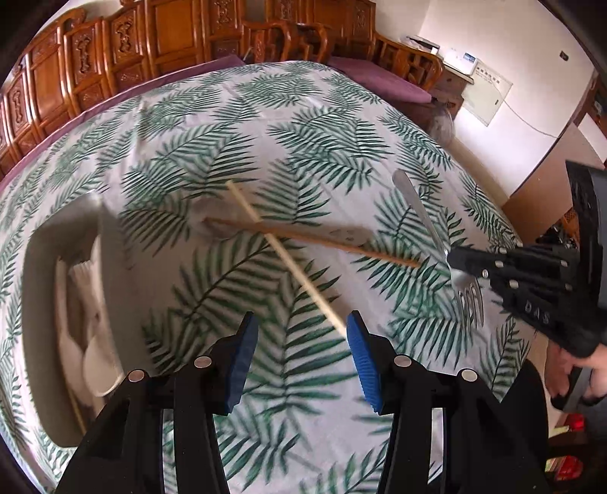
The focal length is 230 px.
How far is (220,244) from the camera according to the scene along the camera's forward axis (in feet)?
0.645

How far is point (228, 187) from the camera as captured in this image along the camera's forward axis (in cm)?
22.9

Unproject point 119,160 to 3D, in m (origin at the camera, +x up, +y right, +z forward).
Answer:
(0.142, -0.266, 0.236)

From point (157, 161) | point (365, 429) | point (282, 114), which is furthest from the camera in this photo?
point (282, 114)

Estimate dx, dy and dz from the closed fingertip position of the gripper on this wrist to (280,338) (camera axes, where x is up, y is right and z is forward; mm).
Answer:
(-24, -17, 36)

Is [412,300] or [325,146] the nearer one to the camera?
[412,300]

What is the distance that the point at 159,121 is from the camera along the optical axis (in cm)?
28.8

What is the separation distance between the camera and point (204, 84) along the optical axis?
36.7 centimetres

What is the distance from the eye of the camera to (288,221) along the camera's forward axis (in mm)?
217

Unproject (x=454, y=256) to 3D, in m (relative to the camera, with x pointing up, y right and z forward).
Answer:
(0.002, 0.126, 0.165)

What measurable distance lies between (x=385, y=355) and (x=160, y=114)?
0.461 meters

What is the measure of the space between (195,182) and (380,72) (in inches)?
45.95

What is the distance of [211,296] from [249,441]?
0.117m

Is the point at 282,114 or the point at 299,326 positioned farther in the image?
the point at 282,114

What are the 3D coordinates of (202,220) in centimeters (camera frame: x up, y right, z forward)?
(3.7, -9.6, 20.6)

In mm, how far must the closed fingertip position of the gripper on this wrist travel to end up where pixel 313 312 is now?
50

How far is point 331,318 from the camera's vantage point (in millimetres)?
178

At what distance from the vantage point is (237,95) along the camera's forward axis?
0.341 m

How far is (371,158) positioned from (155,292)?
0.968 feet

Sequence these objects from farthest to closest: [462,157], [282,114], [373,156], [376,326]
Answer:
1. [462,157]
2. [282,114]
3. [373,156]
4. [376,326]

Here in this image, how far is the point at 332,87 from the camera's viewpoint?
407 mm

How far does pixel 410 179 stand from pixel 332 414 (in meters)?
0.286

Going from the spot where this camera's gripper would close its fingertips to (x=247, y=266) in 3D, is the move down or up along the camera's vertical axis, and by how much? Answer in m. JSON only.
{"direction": "up", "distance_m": 0.028}

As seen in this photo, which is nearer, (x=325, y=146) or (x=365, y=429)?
(x=365, y=429)

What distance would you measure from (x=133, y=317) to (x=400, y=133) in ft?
1.468

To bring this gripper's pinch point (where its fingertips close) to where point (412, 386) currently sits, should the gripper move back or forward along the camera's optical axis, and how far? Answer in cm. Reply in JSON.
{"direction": "back", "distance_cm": 7.0}

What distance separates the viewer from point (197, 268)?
0.601 ft
